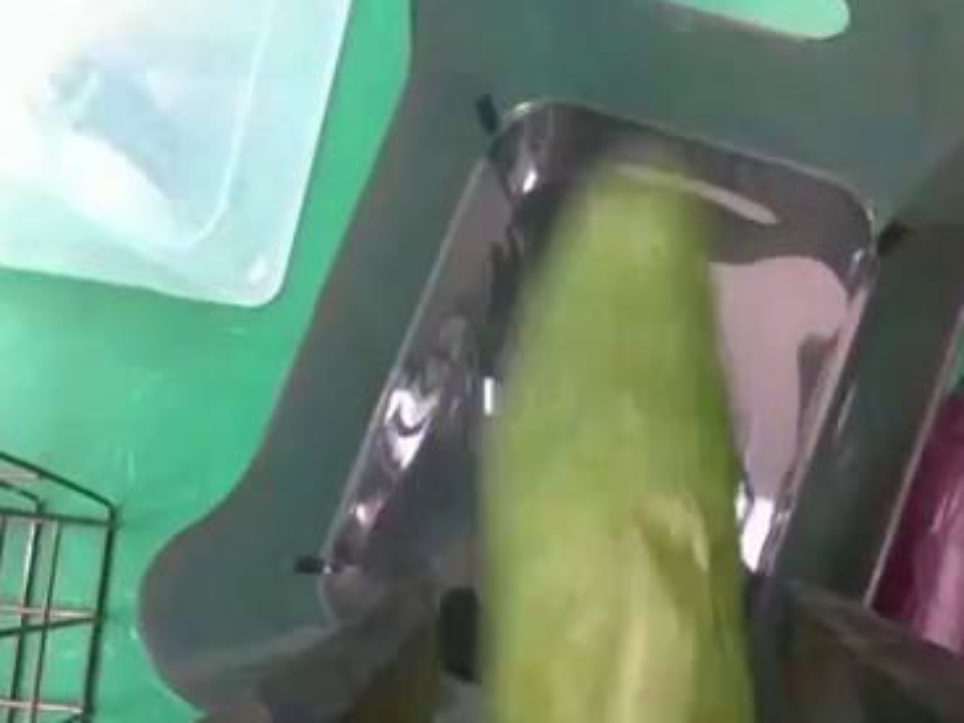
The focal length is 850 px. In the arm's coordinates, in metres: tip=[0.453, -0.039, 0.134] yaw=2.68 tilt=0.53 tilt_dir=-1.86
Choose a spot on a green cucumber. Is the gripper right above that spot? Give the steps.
Green cucumber: pixel (619, 593)
Going straight down, the gripper lands at: (613, 618)
Gap right in the image ~ 0.001 m
Gap up in the image ~ 0.004 m
Image right, in the arm's axes = (cos(yaw), sin(yaw)) = (cos(2.68), sin(2.68)) = (-0.895, 0.445)
Image up, in the arm's axes = (-sin(yaw), cos(yaw)) = (-0.445, -0.895)
Move = gap right * image right + gap up * image up = 0.001 * (-0.895, 0.445) + 0.004 * (-0.445, -0.895) = (-0.003, -0.003) m
Target = tip + move = (0.453, -0.039) + (-0.003, -0.003) = (0.450, -0.042) m
Length of the move = sqrt((-0.003)**2 + (-0.003)**2) = 0.004 m
Lined up (within 0.02 m)? 0.004 < 0.02, so yes
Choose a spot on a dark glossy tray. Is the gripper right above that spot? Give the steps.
Dark glossy tray: pixel (868, 148)
Going straight down, the gripper lands at: (613, 618)
Gap right in the image ~ 0.068 m
Gap up in the image ~ 0.121 m
Image right, in the arm's axes = (cos(yaw), sin(yaw)) = (cos(2.68), sin(2.68)) = (-0.895, 0.445)
Image up, in the arm's axes = (-sin(yaw), cos(yaw)) = (-0.445, -0.895)
Move = gap right * image right + gap up * image up = 0.068 * (-0.895, 0.445) + 0.121 * (-0.445, -0.895) = (-0.115, -0.078) m
Target = tip + move = (0.453, -0.039) + (-0.115, -0.078) = (0.338, -0.117) m
Length of the move = sqrt((-0.115)**2 + (-0.078)**2) = 0.139 m
Lined up (within 0.02 m)? 0.139 >= 0.02, so no
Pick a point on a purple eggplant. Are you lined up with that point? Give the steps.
Purple eggplant: pixel (954, 514)
Going straight down, the gripper lands at: (613, 618)
Gap right in the image ~ 0.083 m
Gap up in the image ~ 0.024 m
Image right, in the arm's axes = (cos(yaw), sin(yaw)) = (cos(2.68), sin(2.68)) = (-0.895, 0.445)
Image up, in the arm's axes = (-sin(yaw), cos(yaw)) = (-0.445, -0.895)
Move = gap right * image right + gap up * image up = 0.083 * (-0.895, 0.445) + 0.024 * (-0.445, -0.895) = (-0.085, 0.015) m
Target = tip + move = (0.453, -0.039) + (-0.085, 0.015) = (0.368, -0.024) m
Length of the move = sqrt((-0.085)**2 + 0.015**2) = 0.086 m
Lined up (within 0.02 m)? 0.086 >= 0.02, so no
